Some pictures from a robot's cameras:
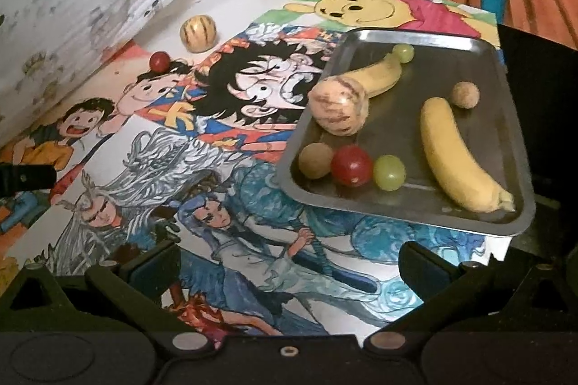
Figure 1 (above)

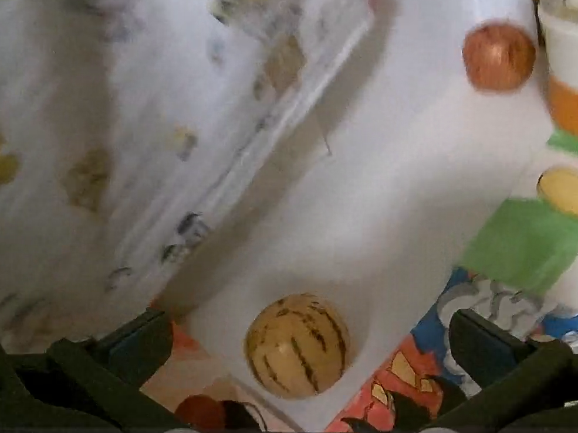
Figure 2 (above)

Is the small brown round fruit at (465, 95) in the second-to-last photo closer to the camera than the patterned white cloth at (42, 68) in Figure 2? no
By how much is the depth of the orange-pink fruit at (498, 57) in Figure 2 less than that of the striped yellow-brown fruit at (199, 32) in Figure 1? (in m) 0.095 meters
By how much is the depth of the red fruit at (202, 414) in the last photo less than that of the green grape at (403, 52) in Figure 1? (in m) 0.167 meters
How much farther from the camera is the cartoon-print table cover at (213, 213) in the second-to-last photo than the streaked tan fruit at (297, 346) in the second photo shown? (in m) 0.060 meters
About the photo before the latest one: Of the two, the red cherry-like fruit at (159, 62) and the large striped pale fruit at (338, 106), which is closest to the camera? the large striped pale fruit
